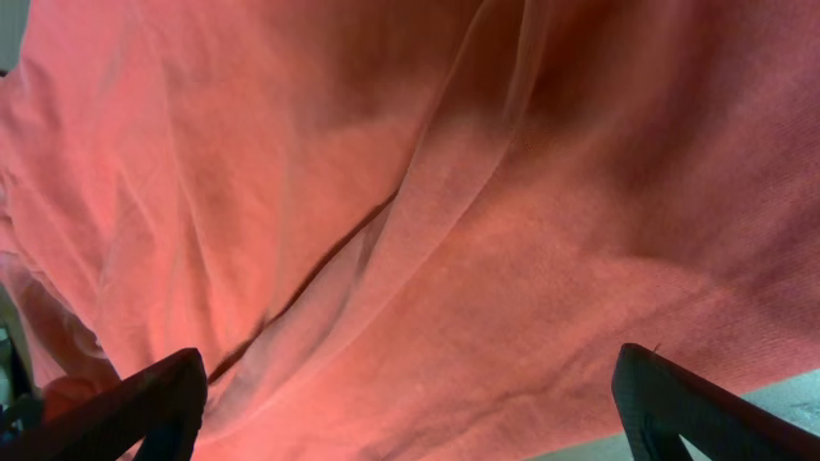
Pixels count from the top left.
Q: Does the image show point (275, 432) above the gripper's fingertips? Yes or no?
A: No.
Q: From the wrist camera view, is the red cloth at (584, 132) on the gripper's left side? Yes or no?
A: No.
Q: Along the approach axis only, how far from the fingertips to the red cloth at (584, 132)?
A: 0.045 m.
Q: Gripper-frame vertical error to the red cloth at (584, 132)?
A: Up: 0.047 m.
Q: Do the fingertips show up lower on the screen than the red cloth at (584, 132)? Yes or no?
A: Yes.
